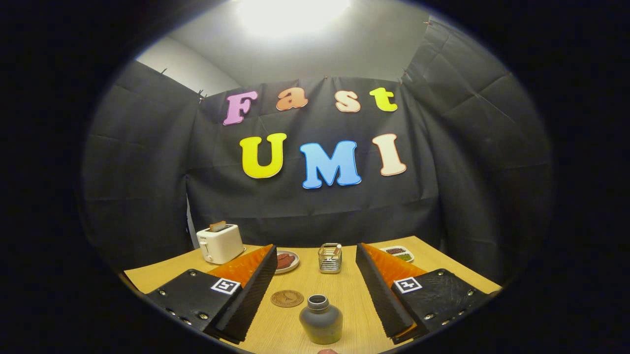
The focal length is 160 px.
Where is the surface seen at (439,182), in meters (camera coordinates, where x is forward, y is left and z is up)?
(0.691, -0.647, 0.007)

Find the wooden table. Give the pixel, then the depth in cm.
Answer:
[345,295], 32.7 cm

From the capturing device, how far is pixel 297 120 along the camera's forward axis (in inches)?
37.68

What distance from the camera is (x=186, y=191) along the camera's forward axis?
0.938 m

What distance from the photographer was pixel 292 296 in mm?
322

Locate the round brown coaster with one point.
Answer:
(286, 298)

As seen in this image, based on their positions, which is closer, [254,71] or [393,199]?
[393,199]

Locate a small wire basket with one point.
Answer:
(330,258)

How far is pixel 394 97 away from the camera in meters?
0.916

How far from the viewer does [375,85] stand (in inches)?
37.81

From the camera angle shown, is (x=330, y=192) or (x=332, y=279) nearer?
(x=332, y=279)

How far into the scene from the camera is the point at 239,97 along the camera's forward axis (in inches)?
40.73

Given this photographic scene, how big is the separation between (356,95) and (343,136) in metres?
0.422

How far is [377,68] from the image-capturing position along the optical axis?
1542 mm

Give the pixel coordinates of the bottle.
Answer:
(320, 319)

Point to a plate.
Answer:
(295, 264)

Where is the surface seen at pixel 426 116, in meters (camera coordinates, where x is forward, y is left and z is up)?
(0.737, -0.656, 0.468)

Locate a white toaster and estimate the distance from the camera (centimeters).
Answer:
[219, 244], 52.4 centimeters

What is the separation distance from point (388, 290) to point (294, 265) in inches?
20.75

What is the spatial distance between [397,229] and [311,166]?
2.051 ft

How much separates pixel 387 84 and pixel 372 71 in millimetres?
1169

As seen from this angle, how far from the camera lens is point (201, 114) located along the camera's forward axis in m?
0.997

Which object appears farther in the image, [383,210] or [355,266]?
[383,210]
